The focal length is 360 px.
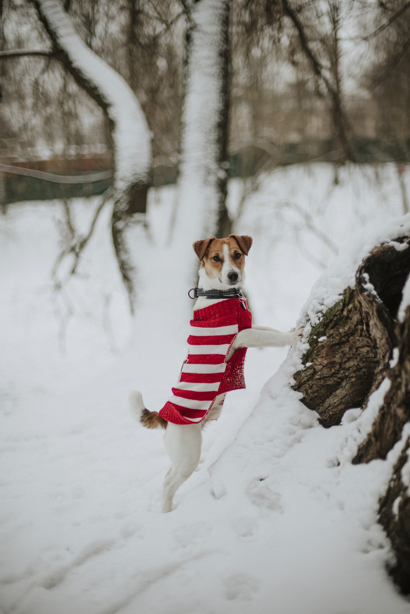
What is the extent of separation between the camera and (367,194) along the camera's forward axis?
7953 mm

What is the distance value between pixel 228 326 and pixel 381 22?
462 centimetres

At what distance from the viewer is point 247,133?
858cm

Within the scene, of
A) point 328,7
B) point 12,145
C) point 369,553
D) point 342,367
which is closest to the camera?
point 369,553

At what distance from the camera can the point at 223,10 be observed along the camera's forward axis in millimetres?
4391

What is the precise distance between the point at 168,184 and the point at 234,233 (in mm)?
3955

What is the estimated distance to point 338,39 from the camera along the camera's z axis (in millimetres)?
4336

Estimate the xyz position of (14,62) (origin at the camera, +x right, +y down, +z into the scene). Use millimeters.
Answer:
(-2877, -3694, 5379)

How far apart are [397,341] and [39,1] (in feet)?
18.9

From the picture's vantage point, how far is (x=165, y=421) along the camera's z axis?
8.67 feet

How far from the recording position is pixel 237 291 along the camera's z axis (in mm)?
2697

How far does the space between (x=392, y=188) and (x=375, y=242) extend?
26.1 ft

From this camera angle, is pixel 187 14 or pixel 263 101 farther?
pixel 263 101

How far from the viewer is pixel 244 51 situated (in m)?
5.50

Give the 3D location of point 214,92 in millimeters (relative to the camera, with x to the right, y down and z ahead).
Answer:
(117, -2717, 4508)

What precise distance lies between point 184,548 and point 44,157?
8.44 meters

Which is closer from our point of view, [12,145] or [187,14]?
[187,14]

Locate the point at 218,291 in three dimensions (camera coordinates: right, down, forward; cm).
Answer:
(10, -11, 265)

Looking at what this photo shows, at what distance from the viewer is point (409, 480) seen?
1.44 m

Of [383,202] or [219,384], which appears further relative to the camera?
[383,202]

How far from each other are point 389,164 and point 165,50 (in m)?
5.70

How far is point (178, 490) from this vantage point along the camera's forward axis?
2723 millimetres

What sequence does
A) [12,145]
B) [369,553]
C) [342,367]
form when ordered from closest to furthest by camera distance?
[369,553]
[342,367]
[12,145]
